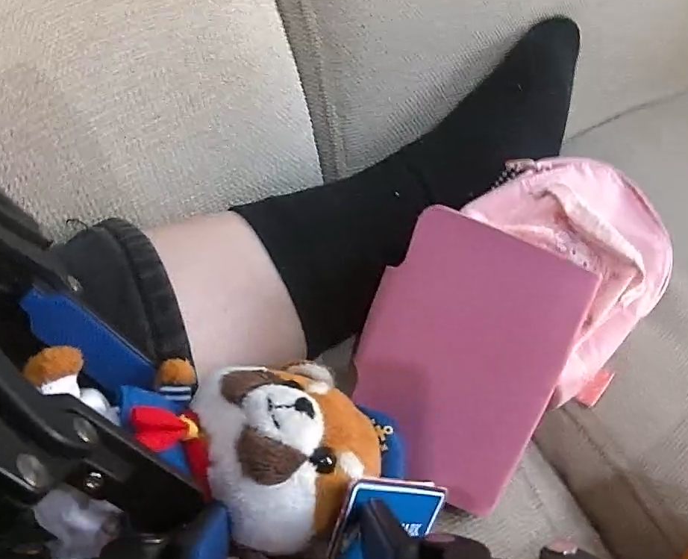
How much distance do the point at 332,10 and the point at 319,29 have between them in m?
0.013

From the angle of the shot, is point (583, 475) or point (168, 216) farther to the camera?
point (168, 216)

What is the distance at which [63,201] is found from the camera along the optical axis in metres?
0.261

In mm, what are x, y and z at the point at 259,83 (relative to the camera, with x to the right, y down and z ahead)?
(-42, -105, 285)

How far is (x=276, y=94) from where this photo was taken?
11.49 inches

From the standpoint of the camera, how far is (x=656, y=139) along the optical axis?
1.208 feet

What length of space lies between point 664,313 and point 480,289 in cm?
13.6

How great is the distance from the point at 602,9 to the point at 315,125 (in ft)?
0.785

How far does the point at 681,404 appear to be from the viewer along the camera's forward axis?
8.97 inches

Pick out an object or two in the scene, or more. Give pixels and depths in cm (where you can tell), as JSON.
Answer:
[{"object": "plush toy", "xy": [282, 459], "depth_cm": 13.7}, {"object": "blue tag", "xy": [398, 511]}]

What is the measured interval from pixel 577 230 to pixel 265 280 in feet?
0.443

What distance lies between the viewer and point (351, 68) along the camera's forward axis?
0.993 feet

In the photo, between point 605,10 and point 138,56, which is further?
point 605,10

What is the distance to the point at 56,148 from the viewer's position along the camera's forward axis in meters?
0.249

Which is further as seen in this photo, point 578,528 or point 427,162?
point 427,162

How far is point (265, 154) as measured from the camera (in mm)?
304

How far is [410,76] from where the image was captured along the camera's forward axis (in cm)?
31.8

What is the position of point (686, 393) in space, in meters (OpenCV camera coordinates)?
(0.164, 0.046, 0.231)
